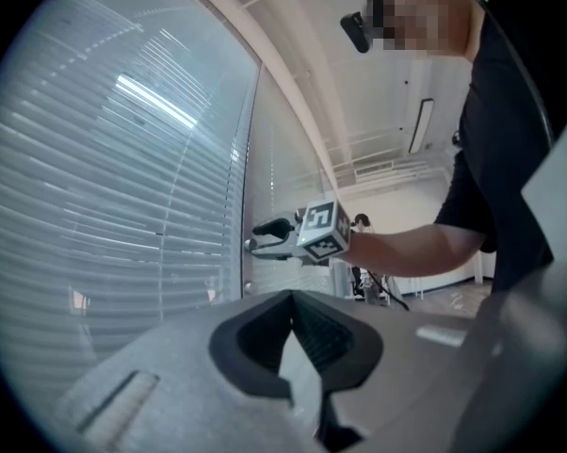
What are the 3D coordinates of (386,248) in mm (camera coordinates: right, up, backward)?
(202, -44, -244)

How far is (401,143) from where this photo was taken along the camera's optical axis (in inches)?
89.42

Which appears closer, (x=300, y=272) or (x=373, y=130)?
(x=300, y=272)

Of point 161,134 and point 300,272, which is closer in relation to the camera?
point 161,134

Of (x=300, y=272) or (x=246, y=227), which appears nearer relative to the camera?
(x=246, y=227)

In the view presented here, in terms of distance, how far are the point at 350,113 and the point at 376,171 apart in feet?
5.432

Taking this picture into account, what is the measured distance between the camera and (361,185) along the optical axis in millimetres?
3066

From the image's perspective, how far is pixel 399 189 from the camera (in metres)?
2.775

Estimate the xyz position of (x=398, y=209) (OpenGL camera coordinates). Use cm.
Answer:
(261.6, 35.9, -271.0)

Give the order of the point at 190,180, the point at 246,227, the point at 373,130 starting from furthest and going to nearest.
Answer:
the point at 373,130 > the point at 246,227 > the point at 190,180

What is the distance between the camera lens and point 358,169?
9.897ft

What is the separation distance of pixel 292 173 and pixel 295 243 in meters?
0.553

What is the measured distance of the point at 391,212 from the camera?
2.777 m

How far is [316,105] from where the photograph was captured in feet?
5.662

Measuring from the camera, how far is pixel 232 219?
1.064 feet

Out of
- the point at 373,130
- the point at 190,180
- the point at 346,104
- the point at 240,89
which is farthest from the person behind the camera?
the point at 373,130

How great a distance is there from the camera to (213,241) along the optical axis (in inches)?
10.78

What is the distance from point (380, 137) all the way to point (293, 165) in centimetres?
273.8

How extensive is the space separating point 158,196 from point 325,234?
278 millimetres

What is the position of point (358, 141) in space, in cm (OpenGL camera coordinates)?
(147.7, 164.9, -234.2)

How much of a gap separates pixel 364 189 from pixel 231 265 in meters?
3.514

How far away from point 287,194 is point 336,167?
2919 mm

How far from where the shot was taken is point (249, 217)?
367 millimetres
